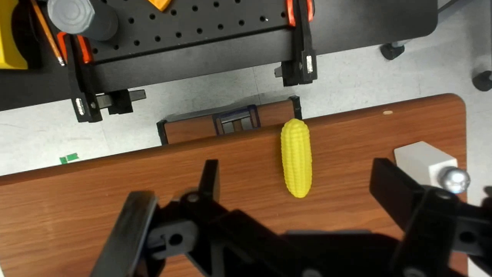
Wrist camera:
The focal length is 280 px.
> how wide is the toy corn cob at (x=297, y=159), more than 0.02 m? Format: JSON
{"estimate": true}
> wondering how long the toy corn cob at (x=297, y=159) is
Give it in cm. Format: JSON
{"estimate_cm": 9.3}
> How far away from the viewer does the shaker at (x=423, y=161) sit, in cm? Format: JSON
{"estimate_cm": 29.4}
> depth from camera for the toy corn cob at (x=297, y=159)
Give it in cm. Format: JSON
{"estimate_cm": 31.1}
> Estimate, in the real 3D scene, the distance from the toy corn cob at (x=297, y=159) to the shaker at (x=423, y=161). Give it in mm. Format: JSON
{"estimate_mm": 129}
